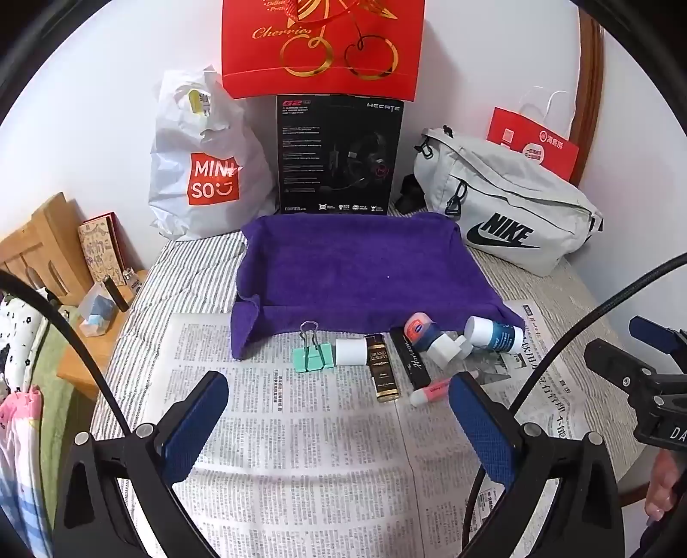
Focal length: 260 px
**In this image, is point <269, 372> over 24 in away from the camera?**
No.

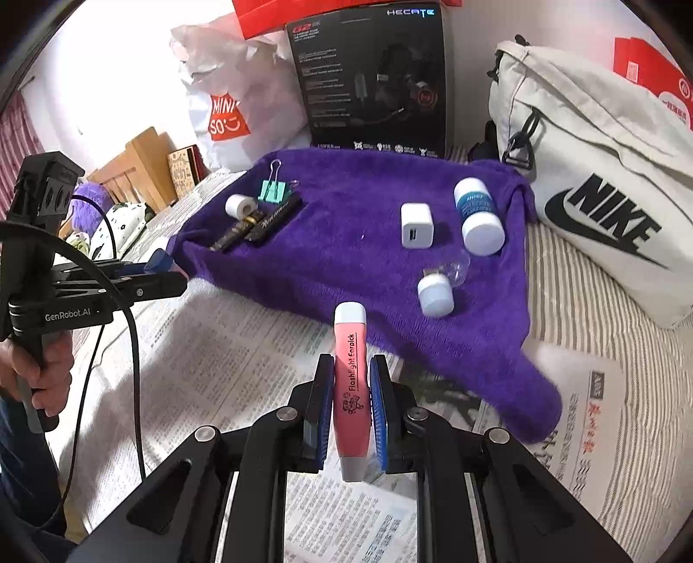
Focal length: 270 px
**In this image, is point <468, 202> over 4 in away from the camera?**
Yes.

